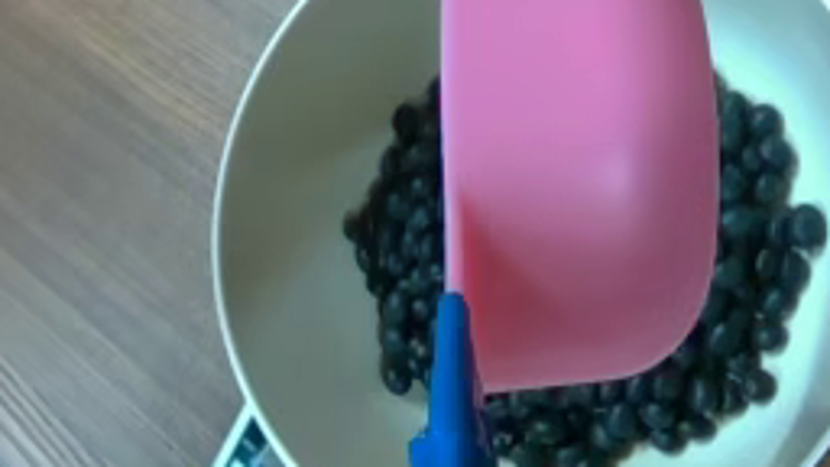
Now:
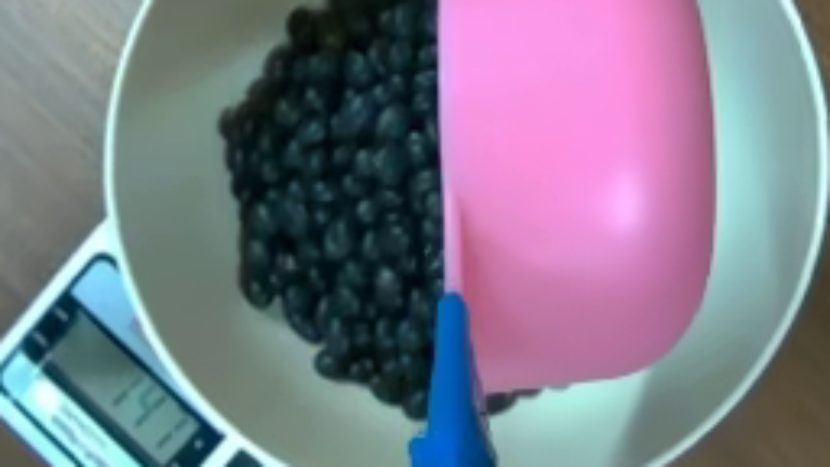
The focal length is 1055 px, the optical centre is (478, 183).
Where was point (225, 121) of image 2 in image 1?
[349, 224]
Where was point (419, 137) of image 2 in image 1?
hidden
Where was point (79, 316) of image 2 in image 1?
hidden
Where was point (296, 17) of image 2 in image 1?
[400, 114]
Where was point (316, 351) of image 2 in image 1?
hidden
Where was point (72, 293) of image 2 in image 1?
hidden
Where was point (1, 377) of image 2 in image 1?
out of view
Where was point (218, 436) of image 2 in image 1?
out of view
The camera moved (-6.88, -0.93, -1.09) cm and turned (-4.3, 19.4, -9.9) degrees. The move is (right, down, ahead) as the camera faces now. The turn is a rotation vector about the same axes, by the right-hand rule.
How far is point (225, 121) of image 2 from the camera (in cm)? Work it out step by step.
Match in image 1: (349, 224)
Lens distortion: small
With the camera's turn undone = (349, 224) rotated by (4.3, -19.4, 9.9) degrees = (-42, 86)
Disparity in x = -42 − 225 = -267 px
Pixels from centre = -42 − 478 = -520 px
Depth = (focal length × move right − pixels from centre × move ahead) ÷ disparity = (1055 × (-6.88) − (-520) × (-1.09)) ÷ (-267) = (-7258.4 − 566.8) ÷ (-267) = -7825.2 ÷ (-267) = 29.3 cm
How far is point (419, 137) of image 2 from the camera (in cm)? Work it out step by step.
Match in image 1: hidden, so can't triangulate
Estimated depth ≈ 28.2 cm
